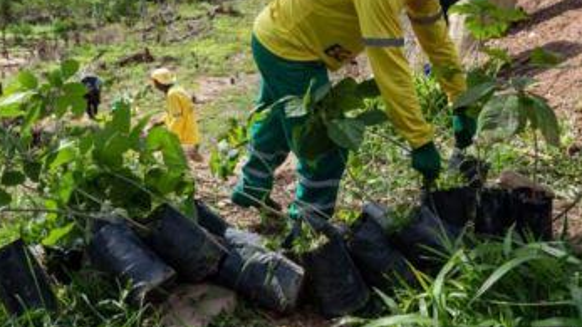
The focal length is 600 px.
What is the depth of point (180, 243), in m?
2.037
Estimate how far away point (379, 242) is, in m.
2.014
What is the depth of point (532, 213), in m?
2.031
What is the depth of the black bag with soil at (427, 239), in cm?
202.1
